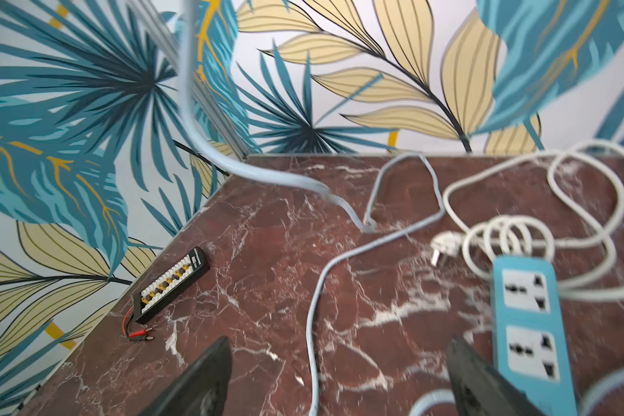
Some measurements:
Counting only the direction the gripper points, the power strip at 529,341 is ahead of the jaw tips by 8 centimetres.
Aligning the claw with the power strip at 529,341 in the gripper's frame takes 17 centimetres to the right and 10 centimetres down.
